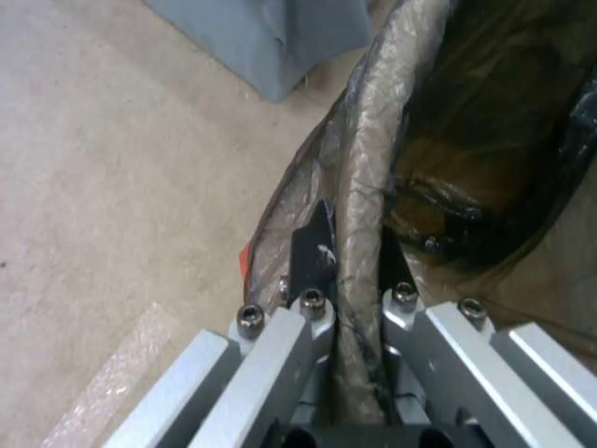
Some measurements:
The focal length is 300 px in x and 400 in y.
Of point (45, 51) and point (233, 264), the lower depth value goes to point (233, 264).
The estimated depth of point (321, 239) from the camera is 118 mm.
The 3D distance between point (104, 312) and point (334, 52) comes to 427 mm.
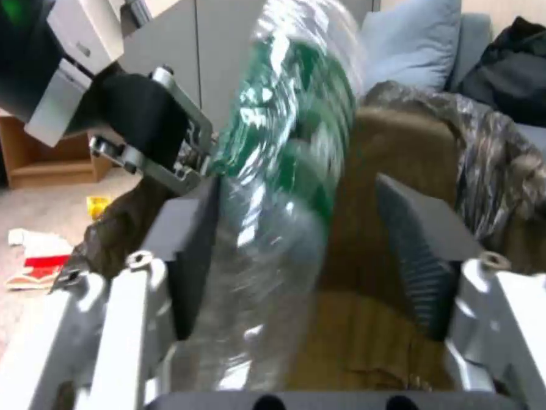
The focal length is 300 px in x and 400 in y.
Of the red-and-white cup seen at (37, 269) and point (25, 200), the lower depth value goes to the red-and-white cup seen at (37, 269).
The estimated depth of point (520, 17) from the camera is 893 mm.
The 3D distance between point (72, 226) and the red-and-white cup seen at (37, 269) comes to 253 mm.
